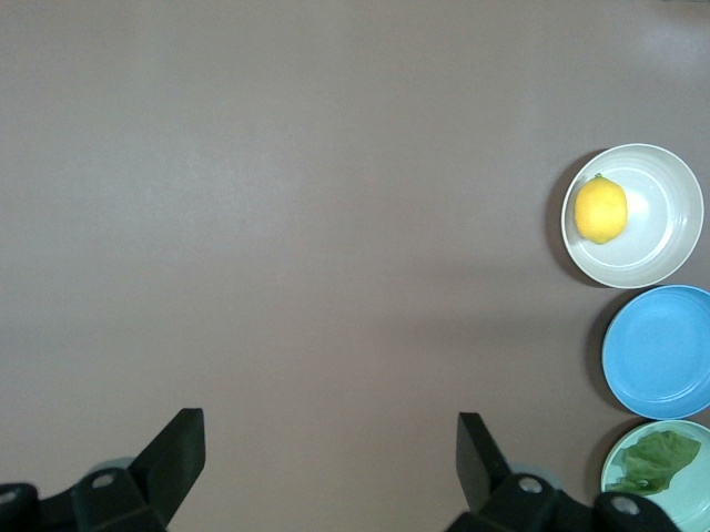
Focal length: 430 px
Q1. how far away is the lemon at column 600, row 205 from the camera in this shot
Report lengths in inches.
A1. 21.4 inches.

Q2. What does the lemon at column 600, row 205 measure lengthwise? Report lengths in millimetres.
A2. 89 millimetres.

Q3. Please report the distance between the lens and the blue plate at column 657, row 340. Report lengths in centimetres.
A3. 61.9 centimetres.

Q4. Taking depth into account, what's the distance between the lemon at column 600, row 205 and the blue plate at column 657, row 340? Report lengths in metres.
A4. 0.236 metres.

